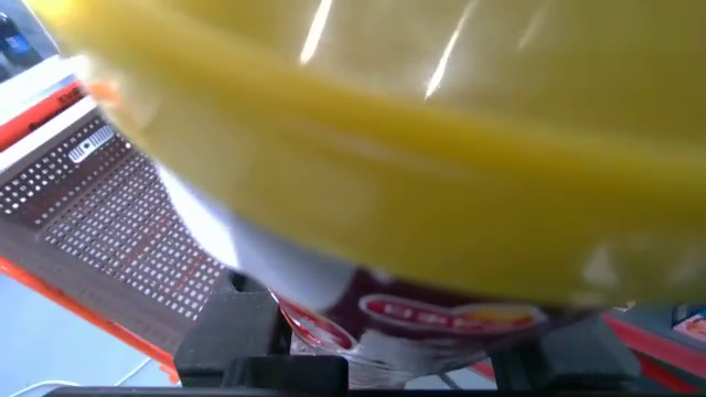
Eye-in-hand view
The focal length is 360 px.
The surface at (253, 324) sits 7.6 centimeters from the camera.
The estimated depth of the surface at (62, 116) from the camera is 51.1 centimeters.
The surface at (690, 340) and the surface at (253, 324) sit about 88.0 centimeters from each other.
